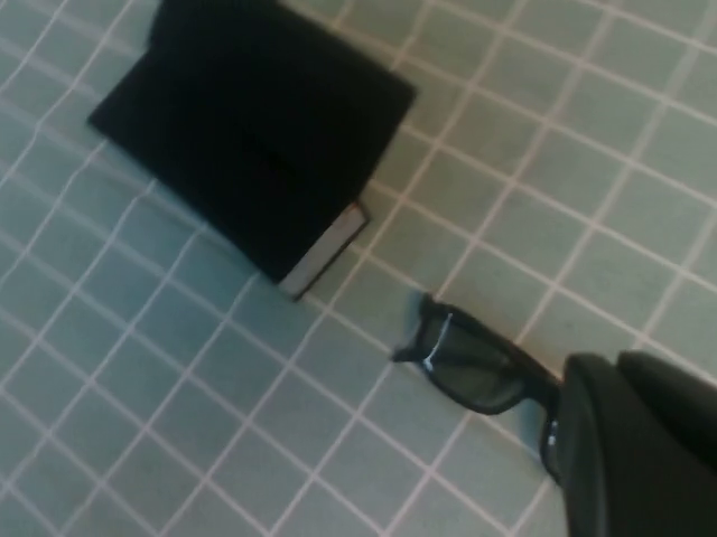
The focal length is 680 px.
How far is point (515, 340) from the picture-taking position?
37.1cm

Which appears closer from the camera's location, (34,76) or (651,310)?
(651,310)

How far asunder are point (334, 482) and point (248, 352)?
0.296ft

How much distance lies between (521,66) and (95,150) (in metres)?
0.283

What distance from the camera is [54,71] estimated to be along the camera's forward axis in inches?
19.36

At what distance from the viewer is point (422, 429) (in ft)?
1.208

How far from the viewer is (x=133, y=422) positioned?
1.323 ft

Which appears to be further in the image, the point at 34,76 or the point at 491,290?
the point at 34,76

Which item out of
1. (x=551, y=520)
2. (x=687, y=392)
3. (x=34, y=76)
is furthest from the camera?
(x=34, y=76)

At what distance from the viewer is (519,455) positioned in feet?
1.161

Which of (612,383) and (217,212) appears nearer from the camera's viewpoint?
(612,383)

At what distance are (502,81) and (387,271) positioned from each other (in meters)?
0.137

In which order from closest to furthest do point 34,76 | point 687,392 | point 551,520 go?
point 687,392, point 551,520, point 34,76

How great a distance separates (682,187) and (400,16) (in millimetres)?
204

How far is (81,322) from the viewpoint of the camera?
427 mm

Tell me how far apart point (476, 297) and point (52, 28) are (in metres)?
0.371

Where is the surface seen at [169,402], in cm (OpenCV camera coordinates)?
(-11.0, 7.0, 40.2)

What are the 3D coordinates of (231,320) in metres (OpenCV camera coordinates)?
(-0.075, 0.023, 0.408)

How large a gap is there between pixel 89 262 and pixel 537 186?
0.282 meters

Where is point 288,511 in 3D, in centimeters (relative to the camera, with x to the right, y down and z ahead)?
(-3.7, 12.5, 37.1)

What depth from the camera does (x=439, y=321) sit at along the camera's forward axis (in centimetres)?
38.0

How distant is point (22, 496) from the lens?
0.407 metres

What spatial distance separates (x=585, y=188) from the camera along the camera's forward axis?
38.7cm
